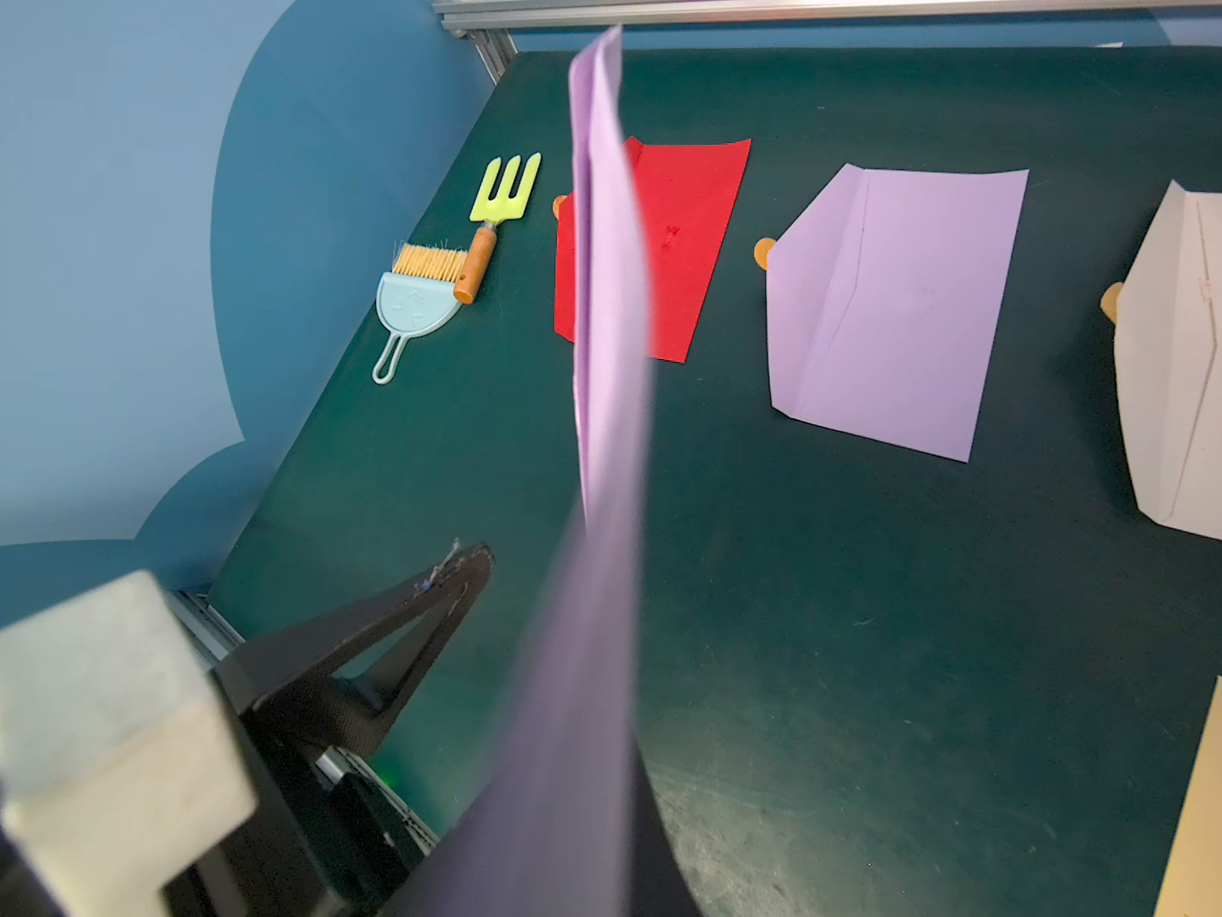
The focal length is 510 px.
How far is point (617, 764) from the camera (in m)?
0.075
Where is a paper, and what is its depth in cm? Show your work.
Location: (890, 265)
Endpoints: (853, 432), (907, 172)
Size in the image = √((907 − 853)² + (432 − 172)²) = 266 px
True size ≈ 21.6 cm
Distance = focal length × true size / size in the image = 510 × 21.6 / 266 = 41.4 cm
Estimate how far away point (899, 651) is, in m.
0.318
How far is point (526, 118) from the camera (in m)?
0.628
